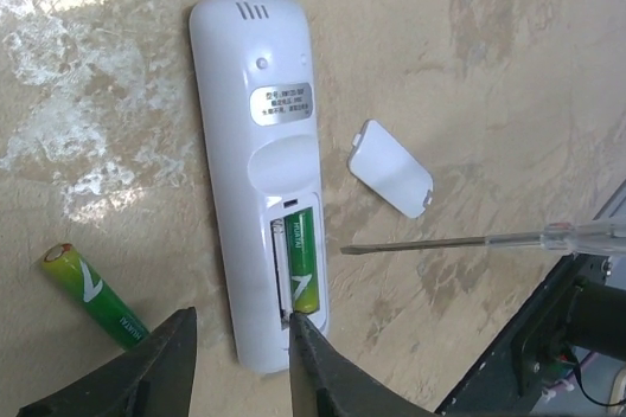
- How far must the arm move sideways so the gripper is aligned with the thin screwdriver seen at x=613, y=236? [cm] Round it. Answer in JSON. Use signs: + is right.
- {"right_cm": 10}
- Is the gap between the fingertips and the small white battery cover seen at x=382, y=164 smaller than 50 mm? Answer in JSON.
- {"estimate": false}
